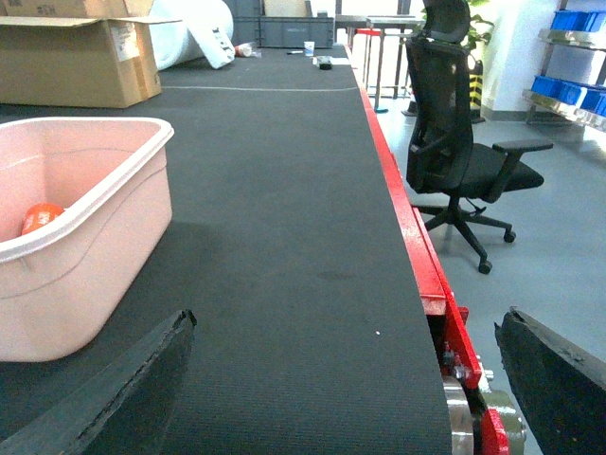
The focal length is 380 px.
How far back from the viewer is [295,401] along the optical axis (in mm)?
327

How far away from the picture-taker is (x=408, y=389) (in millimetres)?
335

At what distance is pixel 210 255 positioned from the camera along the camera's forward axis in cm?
50.1

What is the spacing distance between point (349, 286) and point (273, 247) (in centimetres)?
12.8

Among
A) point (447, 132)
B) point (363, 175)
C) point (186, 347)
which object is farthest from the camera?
point (447, 132)

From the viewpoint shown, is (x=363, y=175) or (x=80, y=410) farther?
(x=363, y=175)

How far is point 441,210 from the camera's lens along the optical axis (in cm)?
195.9

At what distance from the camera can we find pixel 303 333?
0.387 m

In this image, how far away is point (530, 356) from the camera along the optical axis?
85mm

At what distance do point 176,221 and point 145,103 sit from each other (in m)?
0.846

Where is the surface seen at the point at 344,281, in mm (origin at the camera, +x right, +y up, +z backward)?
(44, -55, -456)

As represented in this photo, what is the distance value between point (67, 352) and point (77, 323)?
0.030 meters

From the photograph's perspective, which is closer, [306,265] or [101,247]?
[101,247]

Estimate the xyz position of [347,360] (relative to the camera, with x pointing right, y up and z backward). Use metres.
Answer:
(0.037, -0.119, -0.359)

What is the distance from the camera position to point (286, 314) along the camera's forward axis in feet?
1.341

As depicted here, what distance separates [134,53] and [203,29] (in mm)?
740

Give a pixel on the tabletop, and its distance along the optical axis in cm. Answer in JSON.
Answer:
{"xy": [285, 238], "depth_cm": 53.8}

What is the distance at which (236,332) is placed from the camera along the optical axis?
0.387m
